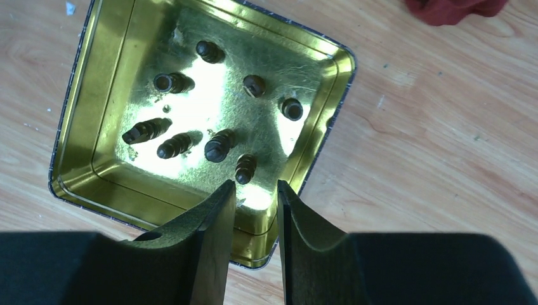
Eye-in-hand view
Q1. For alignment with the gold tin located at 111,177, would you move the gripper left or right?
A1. left

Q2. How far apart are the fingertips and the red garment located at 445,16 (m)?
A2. 0.192

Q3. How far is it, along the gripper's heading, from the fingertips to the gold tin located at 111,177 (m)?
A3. 0.053

